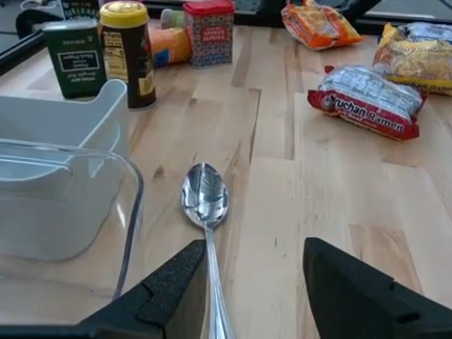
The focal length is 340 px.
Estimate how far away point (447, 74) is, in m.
0.436
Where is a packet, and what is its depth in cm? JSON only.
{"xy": [356, 96], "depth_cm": 37.3}
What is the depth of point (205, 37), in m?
0.478
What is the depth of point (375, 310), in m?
0.064
